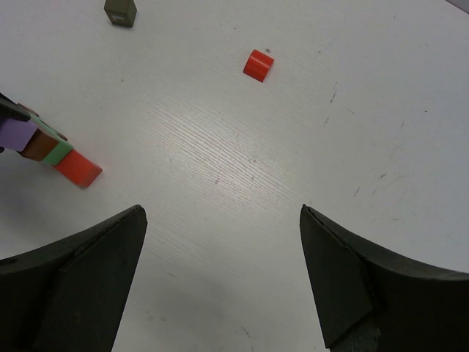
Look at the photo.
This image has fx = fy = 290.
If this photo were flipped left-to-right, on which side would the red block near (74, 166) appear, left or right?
right
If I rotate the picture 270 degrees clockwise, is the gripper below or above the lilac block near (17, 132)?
above
